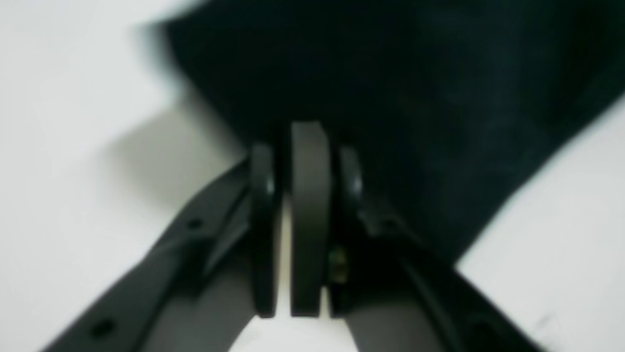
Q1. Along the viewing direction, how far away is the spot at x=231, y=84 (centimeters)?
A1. About 17.2 centimeters.

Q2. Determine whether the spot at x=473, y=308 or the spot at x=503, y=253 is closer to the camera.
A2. The spot at x=473, y=308.

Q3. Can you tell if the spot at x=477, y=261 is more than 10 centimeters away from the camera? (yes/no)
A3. Yes.

